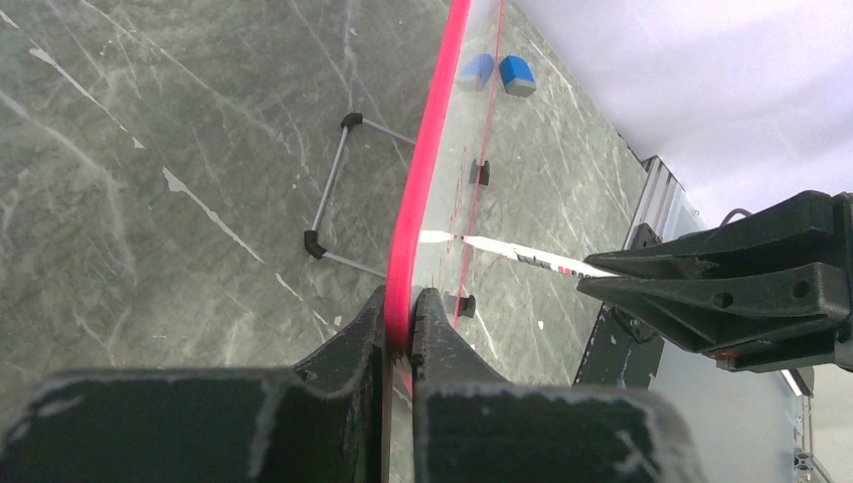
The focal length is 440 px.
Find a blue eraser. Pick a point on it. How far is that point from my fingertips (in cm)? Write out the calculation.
Where the fingertips would meet: at (407, 295), depth ~ 14.9 cm
Blue eraser: at (516, 75), depth ~ 58.1 cm
Forward = object depth - fingertip depth = 58.1 - 14.9 = 43.2 cm
Right of the fingertips ~ 12.9 cm
Down from the fingertips ~ -24.3 cm
Straight-line distance = sqrt(forward**2 + right**2 + down**2) = sqrt(43.2**2 + 12.9**2 + (-24.3)**2) = 51.2 cm
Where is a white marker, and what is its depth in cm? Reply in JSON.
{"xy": [540, 259], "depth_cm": 26.8}
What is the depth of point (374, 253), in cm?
38.9
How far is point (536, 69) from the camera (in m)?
0.651
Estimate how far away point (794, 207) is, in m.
0.200
